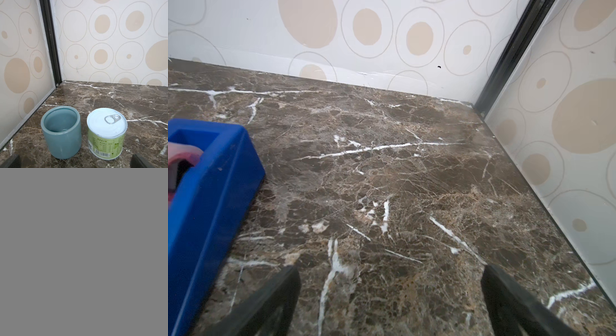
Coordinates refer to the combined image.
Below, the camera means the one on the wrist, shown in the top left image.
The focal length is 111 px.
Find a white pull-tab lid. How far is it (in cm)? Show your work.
Location: (107, 133)
Endpoints: (87, 123), (127, 123)
Span in pixels = 127 - 87 = 40 px
Physical span: about 7.4 cm
Distance from the camera = focal length * physical span / span in pixels = 111 * 7.4 / 40 = 20.5 cm
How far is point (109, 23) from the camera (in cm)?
41.5
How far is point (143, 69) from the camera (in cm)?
45.5
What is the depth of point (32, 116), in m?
0.342
